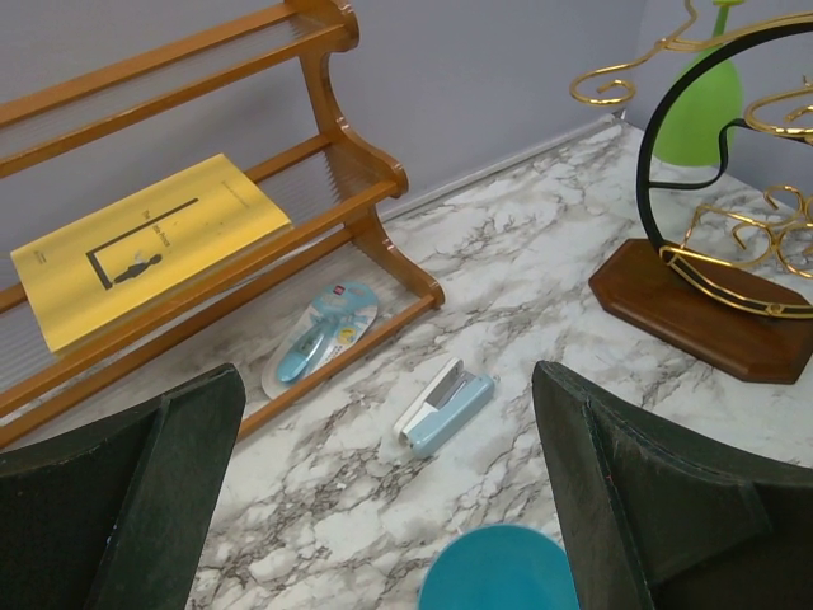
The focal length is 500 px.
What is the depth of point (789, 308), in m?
0.477
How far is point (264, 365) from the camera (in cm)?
54.9
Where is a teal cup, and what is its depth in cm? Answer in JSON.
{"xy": [496, 569], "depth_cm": 26.7}
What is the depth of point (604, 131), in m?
0.784
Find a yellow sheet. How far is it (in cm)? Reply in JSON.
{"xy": [139, 242], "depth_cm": 44.4}
